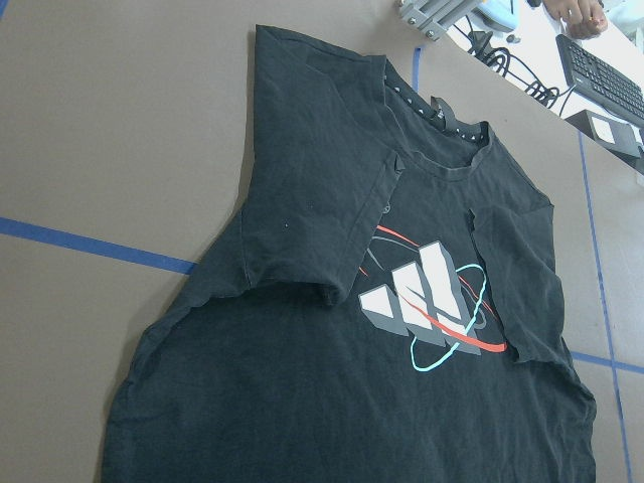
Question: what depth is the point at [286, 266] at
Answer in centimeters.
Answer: The point at [286, 266] sits about 36.5 centimeters away.

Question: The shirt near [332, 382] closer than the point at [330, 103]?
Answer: yes

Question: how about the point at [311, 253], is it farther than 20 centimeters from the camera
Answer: yes

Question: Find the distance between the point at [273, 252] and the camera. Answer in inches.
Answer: Depth: 14.7 inches.

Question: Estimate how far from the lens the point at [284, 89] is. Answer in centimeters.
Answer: It's roughly 43.9 centimeters from the lens.

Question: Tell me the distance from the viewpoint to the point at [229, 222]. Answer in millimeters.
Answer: Around 376 millimeters.

